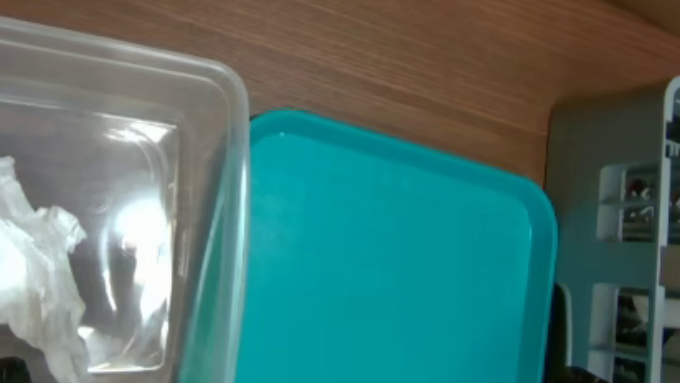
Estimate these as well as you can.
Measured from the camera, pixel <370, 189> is 16.3 inches away.
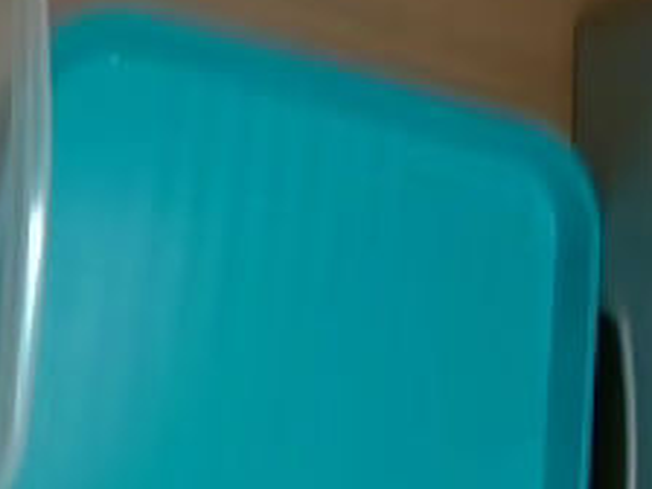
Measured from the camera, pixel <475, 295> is 18.9 inches away.
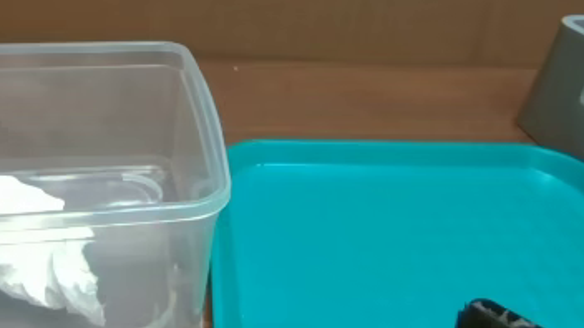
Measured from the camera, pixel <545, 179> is 18.4 inches away.
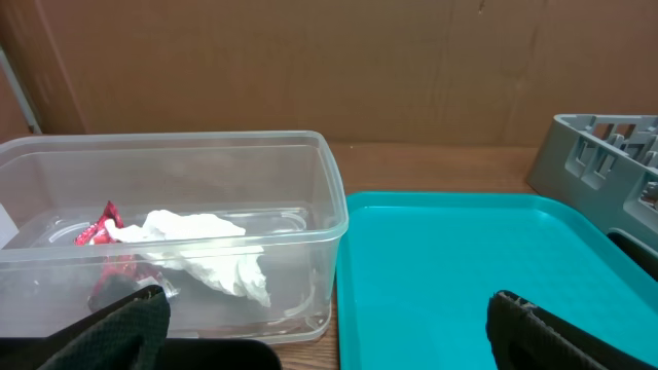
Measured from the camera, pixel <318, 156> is 13.8 inches away.
